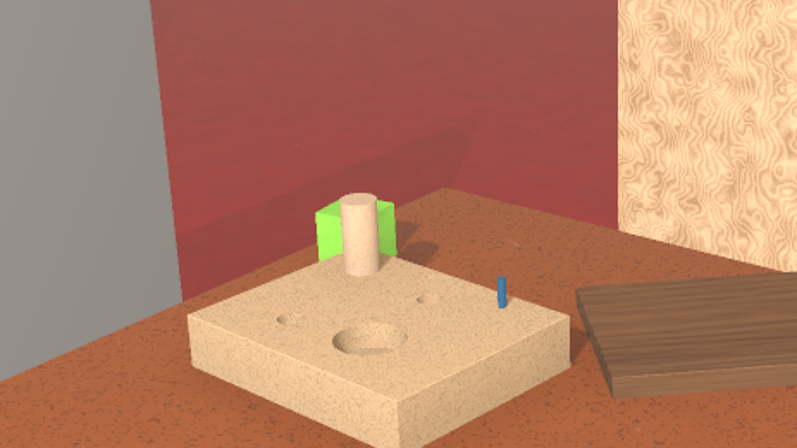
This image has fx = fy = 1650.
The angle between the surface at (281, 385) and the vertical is 0°.
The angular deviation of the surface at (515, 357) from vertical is 0°.
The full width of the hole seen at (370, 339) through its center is 4.3 centimeters.
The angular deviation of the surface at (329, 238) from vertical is 0°.
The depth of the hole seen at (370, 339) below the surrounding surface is 1.5 centimeters.
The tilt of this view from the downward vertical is 69°.
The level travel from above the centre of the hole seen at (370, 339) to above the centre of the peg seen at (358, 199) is 10.4 centimeters.
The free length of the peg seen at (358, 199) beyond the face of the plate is 4.6 centimeters.
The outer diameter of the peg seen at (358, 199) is 2.3 centimeters.
